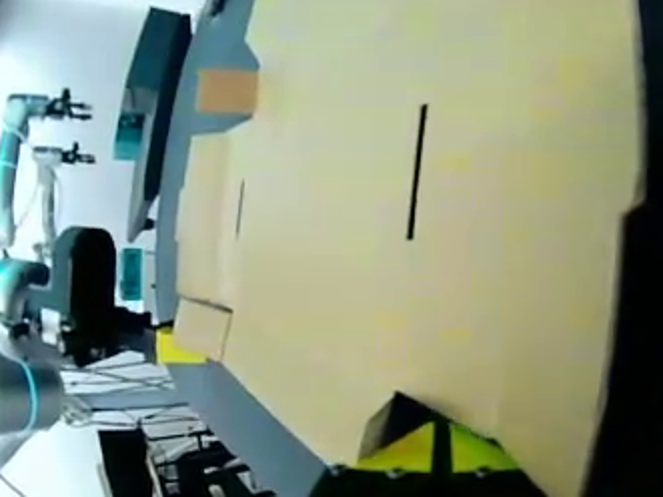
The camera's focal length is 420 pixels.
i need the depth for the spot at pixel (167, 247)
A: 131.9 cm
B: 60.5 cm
B
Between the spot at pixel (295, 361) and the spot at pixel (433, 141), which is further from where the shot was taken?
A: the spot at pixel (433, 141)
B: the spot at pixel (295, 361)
B
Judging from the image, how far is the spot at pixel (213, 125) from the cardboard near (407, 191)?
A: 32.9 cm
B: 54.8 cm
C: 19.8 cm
A
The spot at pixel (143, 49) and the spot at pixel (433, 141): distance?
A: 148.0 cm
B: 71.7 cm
A
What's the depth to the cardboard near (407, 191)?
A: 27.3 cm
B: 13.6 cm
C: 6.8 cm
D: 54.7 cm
B
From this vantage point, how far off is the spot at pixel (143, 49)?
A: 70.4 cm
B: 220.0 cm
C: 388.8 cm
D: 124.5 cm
D
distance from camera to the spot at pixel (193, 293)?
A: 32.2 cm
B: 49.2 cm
A
